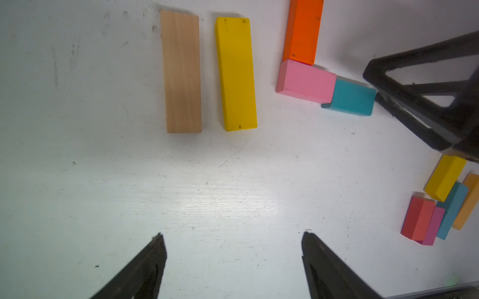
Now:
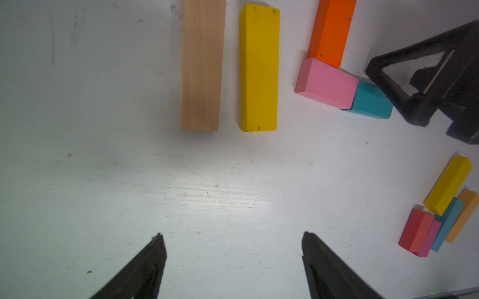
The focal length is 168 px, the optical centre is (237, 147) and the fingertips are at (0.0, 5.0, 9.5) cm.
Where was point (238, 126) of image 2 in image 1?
[221, 126]
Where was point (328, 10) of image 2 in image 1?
[296, 14]
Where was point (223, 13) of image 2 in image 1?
[197, 27]
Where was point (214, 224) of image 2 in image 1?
[207, 219]
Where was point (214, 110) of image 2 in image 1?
[196, 113]
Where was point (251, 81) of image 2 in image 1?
[228, 85]
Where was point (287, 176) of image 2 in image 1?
[274, 170]
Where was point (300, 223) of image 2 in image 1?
[292, 215]
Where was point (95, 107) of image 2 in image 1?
[93, 119]
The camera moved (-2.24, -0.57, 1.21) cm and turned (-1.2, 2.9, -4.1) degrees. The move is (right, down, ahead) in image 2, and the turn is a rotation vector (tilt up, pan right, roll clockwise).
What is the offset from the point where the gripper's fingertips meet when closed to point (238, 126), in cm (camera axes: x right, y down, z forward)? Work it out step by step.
Same point in image 1: (221, 126)
Lens distortion: small
Corrected for the turn = (221, 126) rotated by (1.2, -2.9, 4.1) degrees = (214, 121)
Disparity in x = 214 - 238 = -24 px
Pixels from centre = 214 - 237 = -23 px
Depth = (focal length · move right - pixels from centre · move ahead) / disparity = (168 · (-2.24) - (-23) · 1.21) / (-24) = (-376.32 - (-27.83)) / (-24) = -348.49 / (-24) = 14.5 cm
Right of the camera = (x - centre x) · depth / focal length = (238 - 237) · 14.5 / 168 = 0.1 cm
Down from the camera = (y - centre y) · depth / focal length = (126 - 147) · 14.5 / 168 = -1.8 cm
Offset = (right, down, depth) - fingertips = (0.1, -1.8, 14.5) - (0.0, 5.0, 9.5) = (0.1, -6.8, 5.0) cm
If I closed now, would that point be between the fingertips? no
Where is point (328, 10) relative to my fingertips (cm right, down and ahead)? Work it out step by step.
Same point in image 1: (296, 14)
Lens distortion: small
Corrected for the turn = (296, 14) rotated by (1.2, -2.9, 4.1) degrees = (297, 15)
Disparity in x = 297 - 328 = -31 px
Pixels from centre = 297 - 237 = 60 px
Depth = (focal length · move right - pixels from centre · move ahead) / disparity = (168 · (-2.24) - 60 · 1.21) / (-31) = (-376.32 - 72.6) / (-31) = -448.92 / (-31) = 14.5 cm
Right of the camera ≈ 7.9 cm
Down from the camera ≈ -11.2 cm
Offset = (right, down, depth) - fingertips = (7.9, -11.2, 14.5) - (0.0, 5.0, 9.5) = (7.9, -16.2, 5.0) cm
If I closed now, would that point be between the fingertips? no
